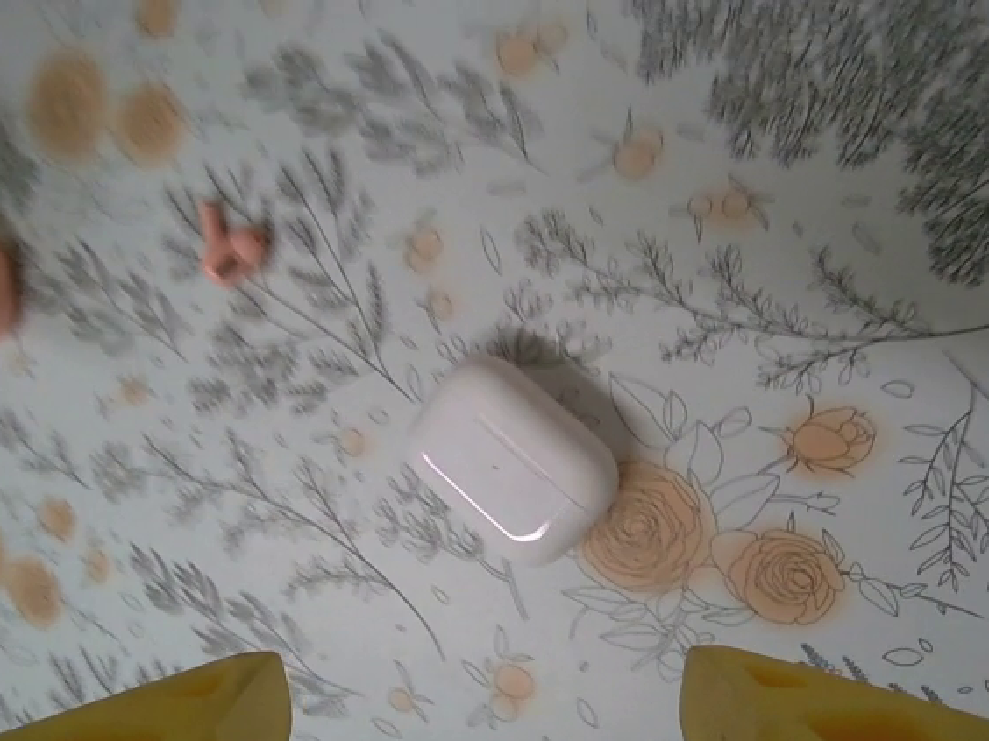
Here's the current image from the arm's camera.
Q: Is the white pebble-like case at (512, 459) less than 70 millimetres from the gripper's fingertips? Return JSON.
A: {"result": false}
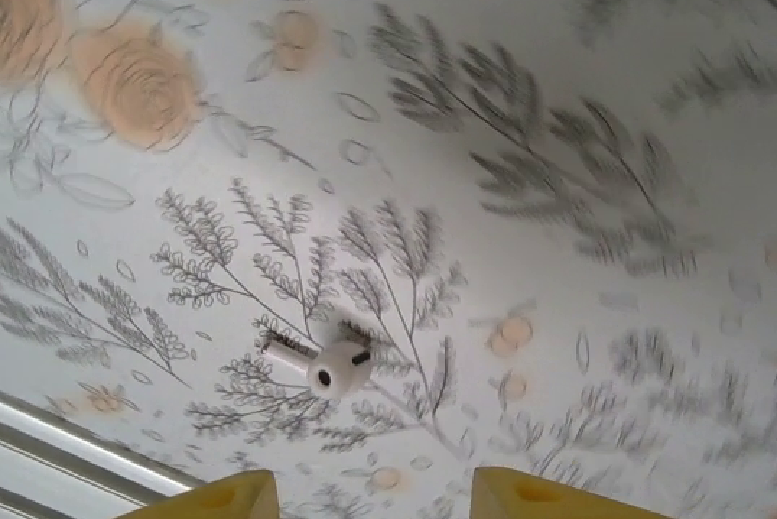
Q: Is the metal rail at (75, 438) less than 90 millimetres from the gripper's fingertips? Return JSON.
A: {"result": false}
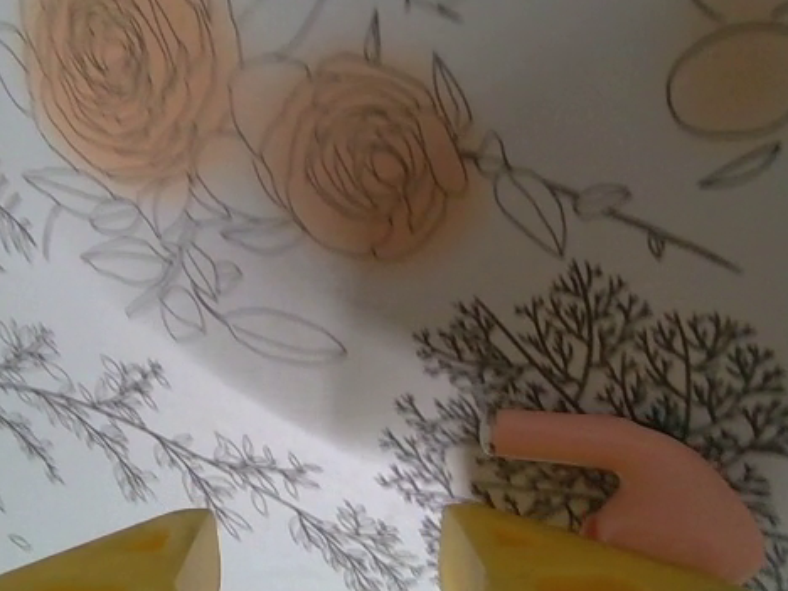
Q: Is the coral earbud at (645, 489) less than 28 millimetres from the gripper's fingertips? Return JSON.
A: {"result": false}
